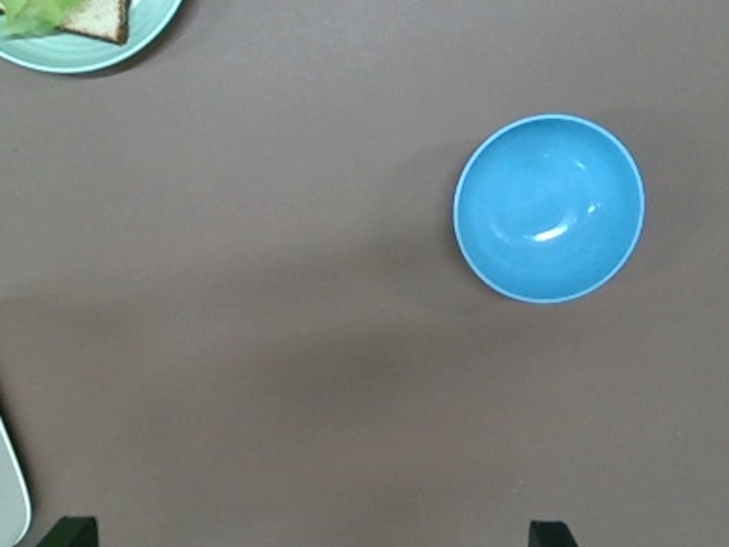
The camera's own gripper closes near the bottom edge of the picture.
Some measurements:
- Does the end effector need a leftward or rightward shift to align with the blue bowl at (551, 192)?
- right
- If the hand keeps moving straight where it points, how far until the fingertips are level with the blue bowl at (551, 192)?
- 15.4 in
